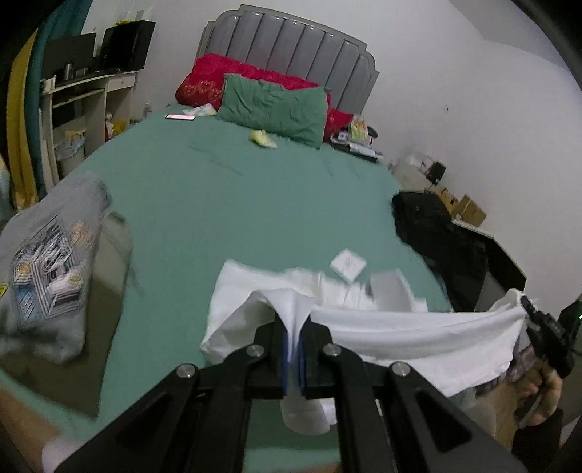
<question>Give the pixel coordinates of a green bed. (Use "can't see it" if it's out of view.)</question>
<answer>[237, 203]</answer>
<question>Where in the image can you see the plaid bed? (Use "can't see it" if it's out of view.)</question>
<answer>can't see it</answer>
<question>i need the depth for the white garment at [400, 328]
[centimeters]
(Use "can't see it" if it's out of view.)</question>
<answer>The white garment at [400, 328] lies at roughly 16.0 centimeters from the camera.</answer>
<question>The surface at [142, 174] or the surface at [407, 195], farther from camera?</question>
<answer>Measured from the camera, the farther of the surface at [142, 174] and the surface at [407, 195] is the surface at [407, 195].</answer>
